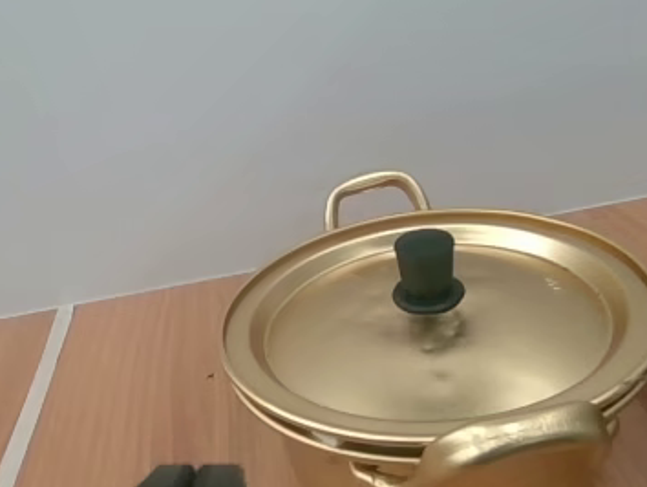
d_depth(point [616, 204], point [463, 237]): 6.4 in
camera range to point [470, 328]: 10.4 in
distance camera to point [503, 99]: 18.4 in
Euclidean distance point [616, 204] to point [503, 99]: 4.5 in
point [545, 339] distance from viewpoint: 10.1 in
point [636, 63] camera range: 18.4 in
